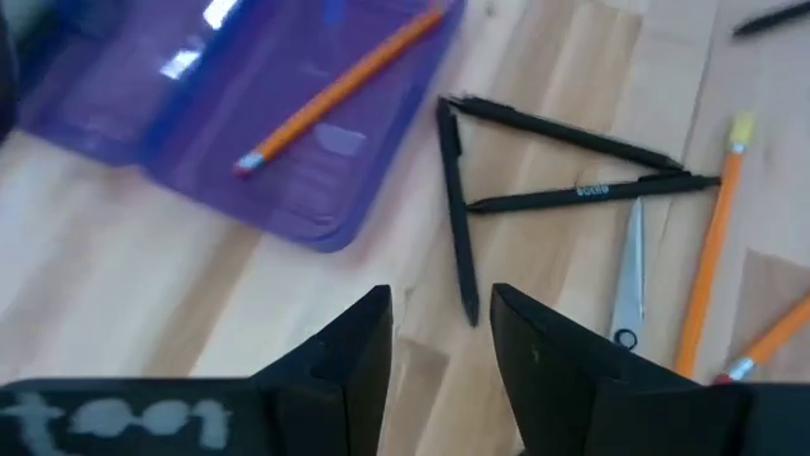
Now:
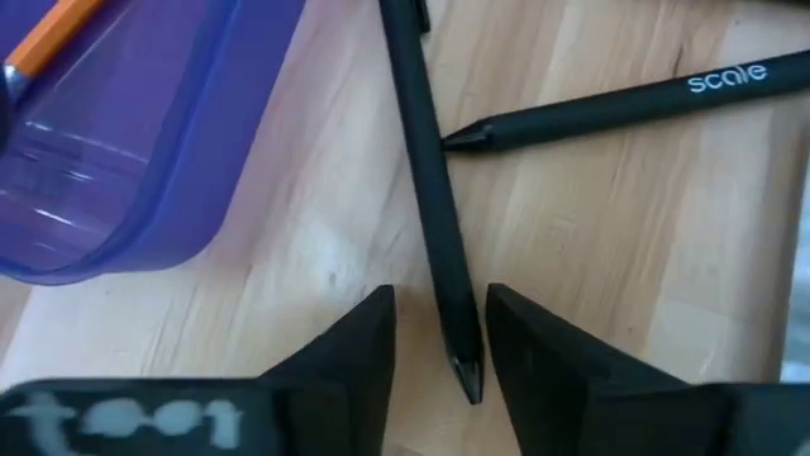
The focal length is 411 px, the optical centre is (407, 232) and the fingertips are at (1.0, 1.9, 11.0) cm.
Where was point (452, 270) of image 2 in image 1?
[466, 265]
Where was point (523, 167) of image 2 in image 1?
[503, 221]
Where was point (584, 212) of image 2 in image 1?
[530, 244]
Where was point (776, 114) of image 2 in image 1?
[619, 207]
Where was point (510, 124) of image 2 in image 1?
[498, 201]
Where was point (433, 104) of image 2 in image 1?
[462, 189]
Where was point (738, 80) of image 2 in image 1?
[597, 192]
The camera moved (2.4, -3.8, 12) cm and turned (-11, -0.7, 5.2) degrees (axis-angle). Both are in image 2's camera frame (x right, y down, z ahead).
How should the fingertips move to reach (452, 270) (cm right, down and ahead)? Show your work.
Match in image 1: (466, 265)
Lens distortion: small
With the camera's turn undone = (466, 265) rotated by (11, 0.7, -5.2) degrees = (471, 180)
Disparity in y = 180 − 270 = -90 px
Pixels from centre = 180 − 232 = -52 px
Depth = (focal length × move down − pixels from centre × move ahead) ÷ disparity = (411 × (-3.8) − (-52) × 12) ÷ (-90) = (-1561.8 − (-624)) ÷ (-90) = -937.8 ÷ (-90) = 10.4 cm
Right of the camera = (x − centre x) × depth ÷ focal length = (452 − 407) × 10.4 ÷ 411 = 1.1 cm
Down from the camera = (y − centre y) × depth ÷ focal length = (270 − 232) × 10.4 ÷ 411 = 1.0 cm
From the fingertips = (right, down, depth) − fingertips = (1.1, 1.0, 10.4) − (1.0, 1.9, 11.0) = (0.1, -0.9, -0.6) cm
Would closing now pinch that exact spot? maybe
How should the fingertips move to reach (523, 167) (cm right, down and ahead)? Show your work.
Match in image 1: (503, 221)
Lens distortion: small, but the shift is too small to rely on once the turn is undone
Depth ≈ 11.4 cm
Right of the camera = (x − centre x) × depth ÷ focal length = (523 − 407) × 11.4 ÷ 411 = 3.2 cm
Down from the camera = (y − centre y) × depth ÷ focal length = (167 − 232) × 11.4 ÷ 411 = -1.8 cm
From the fingertips = (right, down, depth) − fingertips = (3.2, -1.8, 11.4) − (1.0, 1.9, 11.0) = (2.2, -3.7, 0.4) cm
Would closing now pinch that exact spot? no
